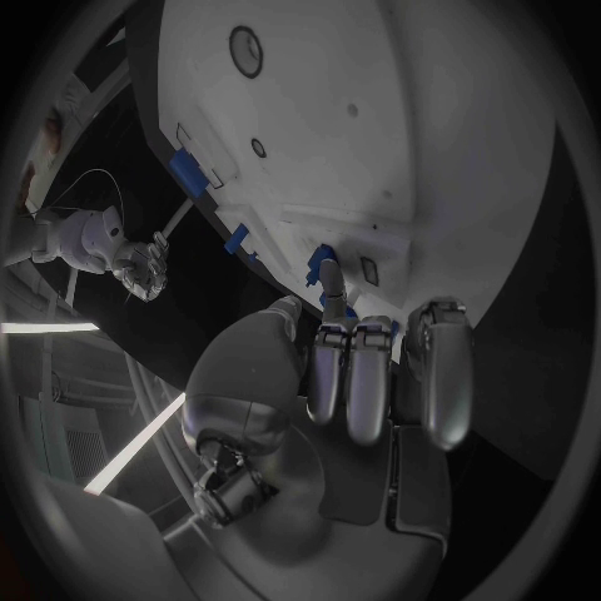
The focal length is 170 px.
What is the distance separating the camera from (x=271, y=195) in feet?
0.42

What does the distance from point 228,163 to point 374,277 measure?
0.16 metres

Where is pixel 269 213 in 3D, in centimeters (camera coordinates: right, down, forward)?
(-3.8, -7.9, 17.8)

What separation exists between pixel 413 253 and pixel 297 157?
7.8cm

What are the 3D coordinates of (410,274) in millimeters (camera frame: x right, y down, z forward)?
(69, -14, 97)

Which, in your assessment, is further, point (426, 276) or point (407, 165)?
point (426, 276)

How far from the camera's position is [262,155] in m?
0.10

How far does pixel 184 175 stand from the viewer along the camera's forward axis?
0.572 ft

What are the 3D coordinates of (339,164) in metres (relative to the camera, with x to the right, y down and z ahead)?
(0.016, -0.050, 0.066)

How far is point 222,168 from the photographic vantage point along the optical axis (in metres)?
0.13

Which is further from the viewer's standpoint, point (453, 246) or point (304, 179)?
point (304, 179)

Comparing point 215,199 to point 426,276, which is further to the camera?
point 215,199

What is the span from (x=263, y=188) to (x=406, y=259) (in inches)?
5.19

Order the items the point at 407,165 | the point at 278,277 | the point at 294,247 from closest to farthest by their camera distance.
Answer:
the point at 407,165 < the point at 294,247 < the point at 278,277

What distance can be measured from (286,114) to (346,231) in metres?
0.07

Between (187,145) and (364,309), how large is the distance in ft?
0.80

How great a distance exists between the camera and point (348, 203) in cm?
8.1

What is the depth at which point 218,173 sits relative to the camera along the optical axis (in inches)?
5.23

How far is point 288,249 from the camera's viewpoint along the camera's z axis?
22.2cm

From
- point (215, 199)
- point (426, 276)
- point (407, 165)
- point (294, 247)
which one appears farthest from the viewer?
point (215, 199)

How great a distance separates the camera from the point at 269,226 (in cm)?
20.5

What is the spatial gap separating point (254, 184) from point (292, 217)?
5.2 centimetres

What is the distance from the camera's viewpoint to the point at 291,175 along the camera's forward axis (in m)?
0.09
